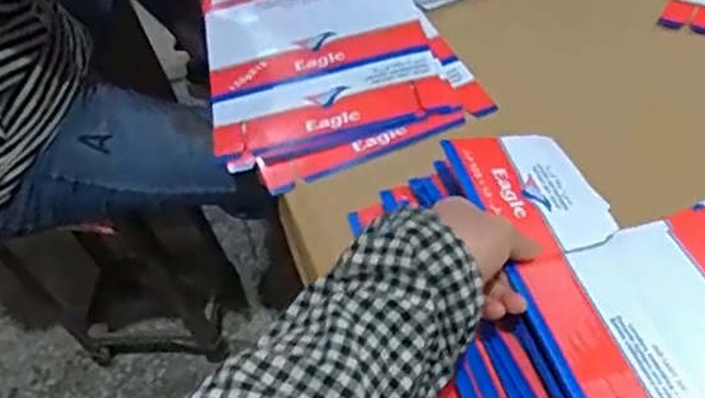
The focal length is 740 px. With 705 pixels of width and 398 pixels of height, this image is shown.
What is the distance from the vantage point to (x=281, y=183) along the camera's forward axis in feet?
2.325

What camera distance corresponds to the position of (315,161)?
28.29 inches

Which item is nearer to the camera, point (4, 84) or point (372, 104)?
point (372, 104)

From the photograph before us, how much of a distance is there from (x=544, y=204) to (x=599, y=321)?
10.2 cm

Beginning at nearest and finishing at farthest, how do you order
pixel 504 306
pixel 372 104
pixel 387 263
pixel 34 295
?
pixel 387 263 → pixel 504 306 → pixel 372 104 → pixel 34 295

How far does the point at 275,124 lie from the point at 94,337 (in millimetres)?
914

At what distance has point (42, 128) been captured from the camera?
3.097ft

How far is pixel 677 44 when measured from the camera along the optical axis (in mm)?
737

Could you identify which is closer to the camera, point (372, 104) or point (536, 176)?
point (536, 176)

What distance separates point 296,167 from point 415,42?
19.9 cm

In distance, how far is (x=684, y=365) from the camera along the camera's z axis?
46.9 centimetres

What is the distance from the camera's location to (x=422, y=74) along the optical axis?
760 millimetres

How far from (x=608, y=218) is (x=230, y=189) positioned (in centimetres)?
52.5

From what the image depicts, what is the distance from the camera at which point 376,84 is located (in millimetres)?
761

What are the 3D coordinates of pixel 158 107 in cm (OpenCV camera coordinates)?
(-24.2, -11.5, 95.1)

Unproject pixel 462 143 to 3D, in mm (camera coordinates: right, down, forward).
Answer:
(86, -43, 568)

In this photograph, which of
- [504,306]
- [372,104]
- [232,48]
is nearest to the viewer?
[504,306]

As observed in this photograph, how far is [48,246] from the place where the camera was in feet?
5.308

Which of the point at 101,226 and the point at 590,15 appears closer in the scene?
the point at 590,15

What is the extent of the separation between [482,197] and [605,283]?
4.18 inches

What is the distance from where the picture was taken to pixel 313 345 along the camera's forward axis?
14.04 inches

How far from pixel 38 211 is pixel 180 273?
64.9cm

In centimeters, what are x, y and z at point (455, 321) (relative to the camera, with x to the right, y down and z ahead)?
(5.6, 6.7, 39.8)
